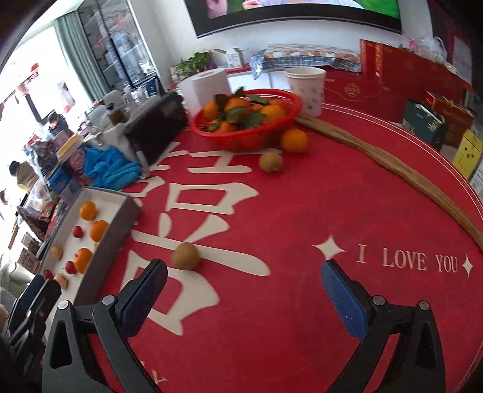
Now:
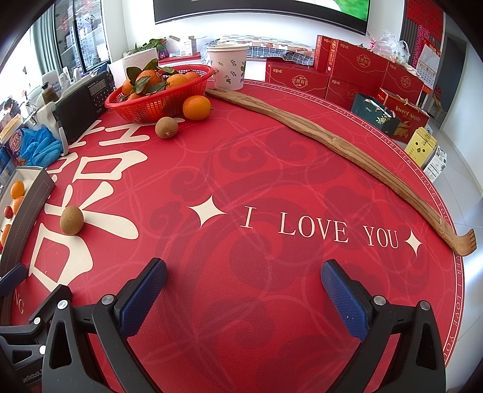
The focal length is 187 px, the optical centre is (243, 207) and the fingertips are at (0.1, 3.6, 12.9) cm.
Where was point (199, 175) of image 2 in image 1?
[316, 214]
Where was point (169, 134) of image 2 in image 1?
[277, 170]
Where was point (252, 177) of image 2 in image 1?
[360, 217]
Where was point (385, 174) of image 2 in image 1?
[450, 205]
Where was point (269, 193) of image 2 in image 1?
[373, 231]
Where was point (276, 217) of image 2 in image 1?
[380, 252]
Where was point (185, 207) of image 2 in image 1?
[310, 246]
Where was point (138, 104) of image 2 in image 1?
[239, 136]
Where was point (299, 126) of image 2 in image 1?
[385, 161]
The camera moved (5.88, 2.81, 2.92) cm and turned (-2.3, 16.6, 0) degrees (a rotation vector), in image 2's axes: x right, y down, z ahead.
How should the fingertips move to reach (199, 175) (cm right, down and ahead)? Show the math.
In image 1: (316, 214)
Lens distortion: too large to triangulate
Depth ≈ 16.1 cm
Right of the camera = (x - centre x) × depth / focal length = (199 - 243) × 16.1 / 187 = -3.8 cm
Down from the camera = (y - centre y) × depth / focal length = (175 - 207) × 16.1 / 187 = -2.8 cm
From the fingertips = (right, down, depth) - fingertips = (-3.8, -2.8, 16.1) - (0.1, 3.6, 12.9) = (-3.9, -6.4, 3.2) cm
Between the fingers? no
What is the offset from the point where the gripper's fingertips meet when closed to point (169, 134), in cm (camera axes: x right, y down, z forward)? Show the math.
In image 1: (277, 170)
Lens distortion: too large to triangulate
Depth ≈ 18.3 cm
Right of the camera ≈ -8.1 cm
Down from the camera ≈ -7.9 cm
From the fingertips = (right, down, depth) - fingertips = (-8.1, -7.9, 18.3) - (0.1, 3.6, 12.9) = (-8.2, -11.5, 5.4) cm
Between the fingers? no
